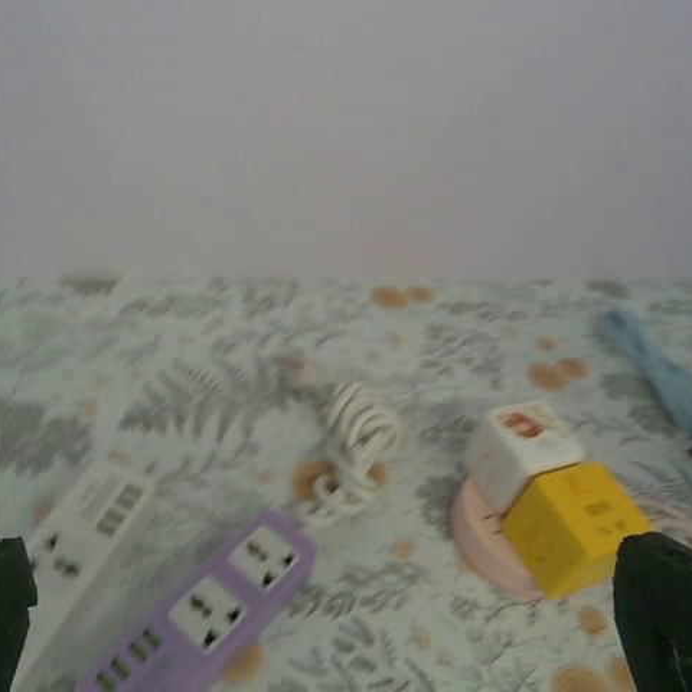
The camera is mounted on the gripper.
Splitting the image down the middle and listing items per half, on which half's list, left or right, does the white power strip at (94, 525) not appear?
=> Right
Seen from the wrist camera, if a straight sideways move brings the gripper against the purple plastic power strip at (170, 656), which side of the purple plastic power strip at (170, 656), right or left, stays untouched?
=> Left
